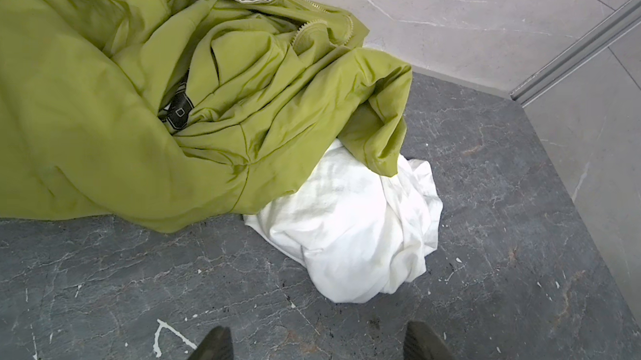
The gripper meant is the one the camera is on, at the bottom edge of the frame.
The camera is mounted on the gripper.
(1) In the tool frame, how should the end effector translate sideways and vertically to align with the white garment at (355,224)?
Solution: The gripper should go 38 millimetres right and 116 millimetres down.
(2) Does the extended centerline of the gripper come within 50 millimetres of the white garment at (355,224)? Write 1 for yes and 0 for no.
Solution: 0
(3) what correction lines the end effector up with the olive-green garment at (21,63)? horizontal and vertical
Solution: Shift 220 millimetres left and 39 millimetres up.
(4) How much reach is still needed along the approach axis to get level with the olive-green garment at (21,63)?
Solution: 191 millimetres in the pointing direction.
